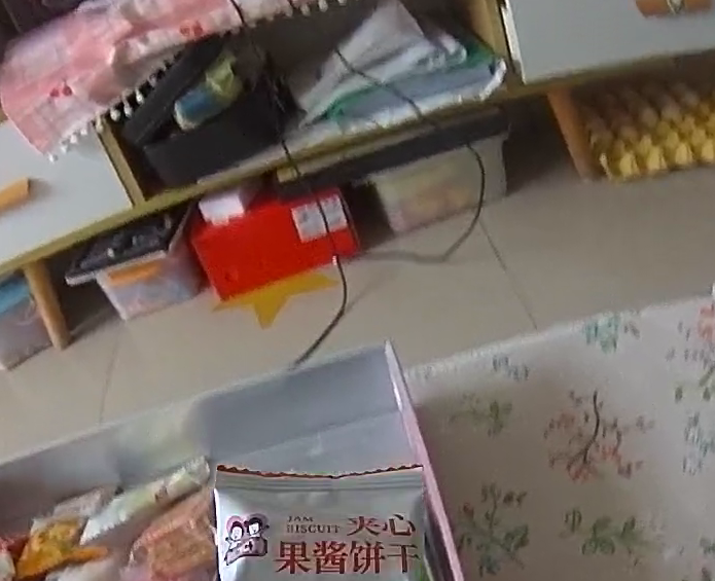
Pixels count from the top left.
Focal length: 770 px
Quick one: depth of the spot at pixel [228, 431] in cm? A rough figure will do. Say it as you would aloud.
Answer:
Thirty-eight centimetres
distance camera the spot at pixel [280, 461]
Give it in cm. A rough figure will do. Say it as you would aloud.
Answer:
Thirty-seven centimetres
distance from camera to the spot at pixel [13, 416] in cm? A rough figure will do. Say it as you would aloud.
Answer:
One hundred six centimetres
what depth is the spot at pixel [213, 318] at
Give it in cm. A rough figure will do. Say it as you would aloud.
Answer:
One hundred ten centimetres
